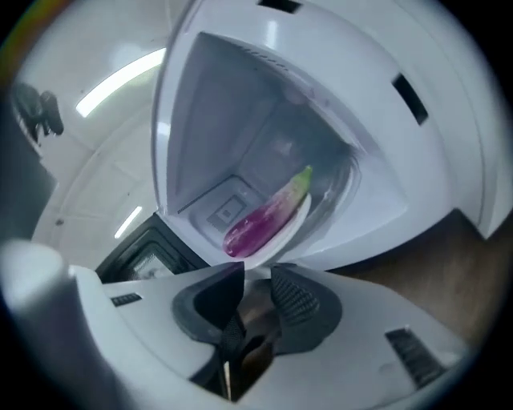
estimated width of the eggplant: 3.6 cm
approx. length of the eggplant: 13.9 cm
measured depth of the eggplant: 14.6 cm
